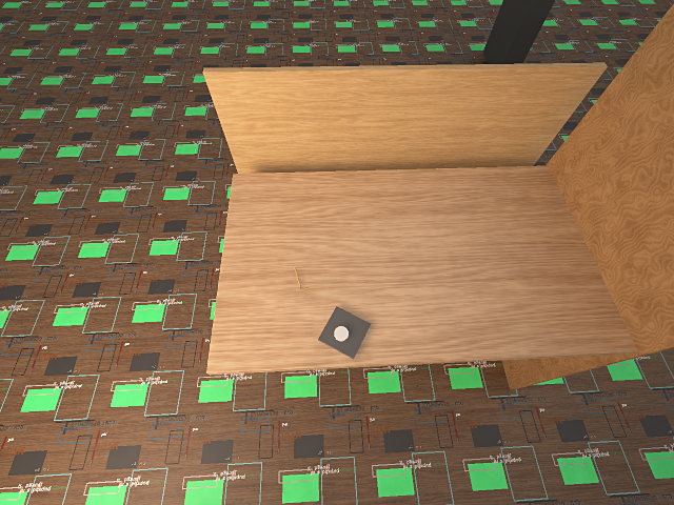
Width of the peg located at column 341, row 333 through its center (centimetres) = 4
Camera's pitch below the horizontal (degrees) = 61
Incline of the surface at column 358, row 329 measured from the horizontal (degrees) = 0
